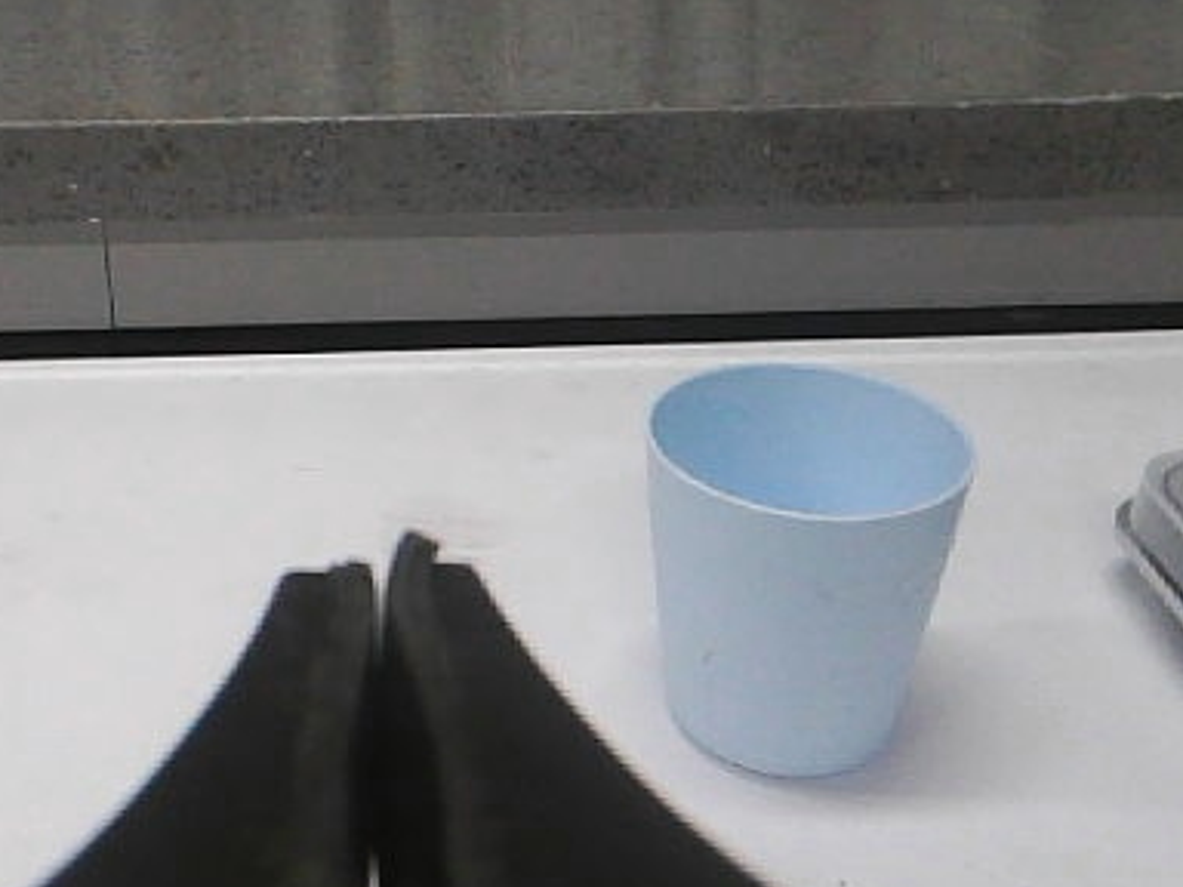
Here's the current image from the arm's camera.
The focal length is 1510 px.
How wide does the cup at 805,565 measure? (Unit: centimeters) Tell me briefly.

For the cup at 805,565, the width is 6.6cm.

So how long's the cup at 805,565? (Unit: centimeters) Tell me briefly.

End to end, the cup at 805,565 spans about 10.3cm.

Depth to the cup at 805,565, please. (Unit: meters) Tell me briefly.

The cup at 805,565 has a depth from the camera of 0.335m.

